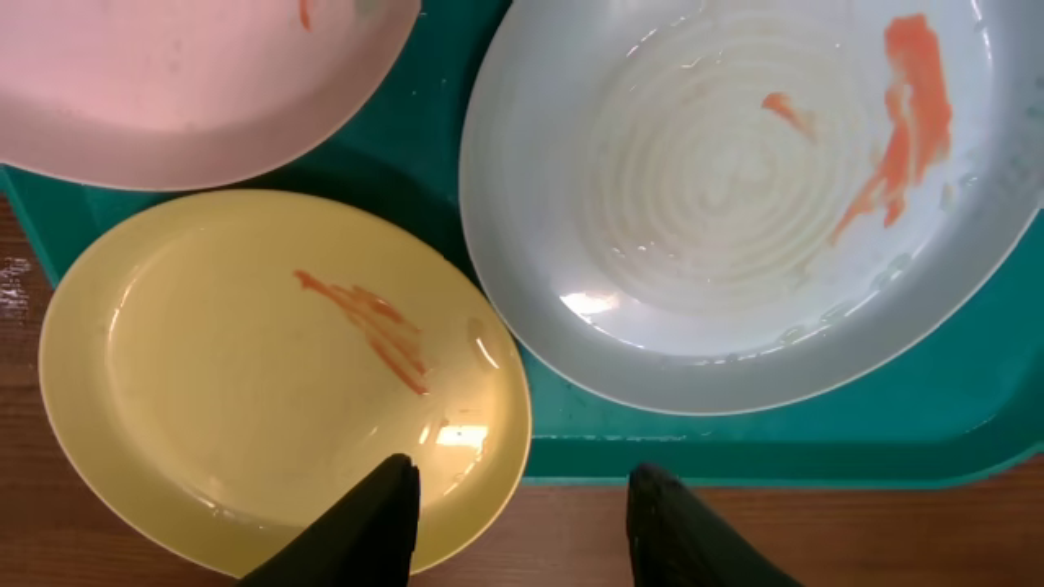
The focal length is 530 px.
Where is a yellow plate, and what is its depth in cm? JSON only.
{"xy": [279, 375], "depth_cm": 22.1}
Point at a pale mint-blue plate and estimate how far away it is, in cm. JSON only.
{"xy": [751, 194], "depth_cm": 18.5}
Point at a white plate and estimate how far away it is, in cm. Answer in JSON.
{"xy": [718, 196], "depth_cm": 18.6}
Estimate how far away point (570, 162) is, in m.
0.180
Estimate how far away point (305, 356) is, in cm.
21.7
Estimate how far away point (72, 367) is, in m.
0.200
